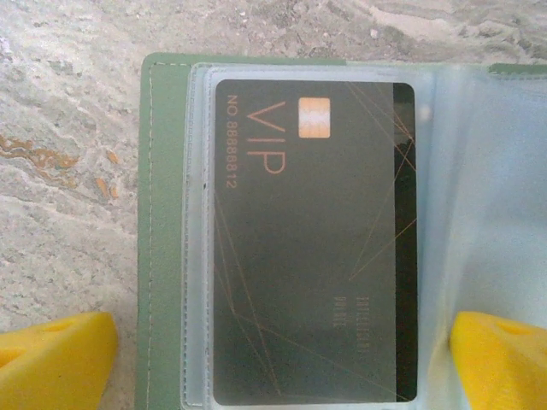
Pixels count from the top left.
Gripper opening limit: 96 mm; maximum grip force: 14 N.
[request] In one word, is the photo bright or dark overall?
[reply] Bright
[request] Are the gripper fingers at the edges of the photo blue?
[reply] No, the gripper fingers are yellow.
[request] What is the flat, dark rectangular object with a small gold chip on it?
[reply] A VIP card
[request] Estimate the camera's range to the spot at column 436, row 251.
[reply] approximately 9.4 cm
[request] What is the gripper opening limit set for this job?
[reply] 96 mm
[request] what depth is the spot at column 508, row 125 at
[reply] approximately 9.7 cm
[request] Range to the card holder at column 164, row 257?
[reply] approximately 9.8 cm
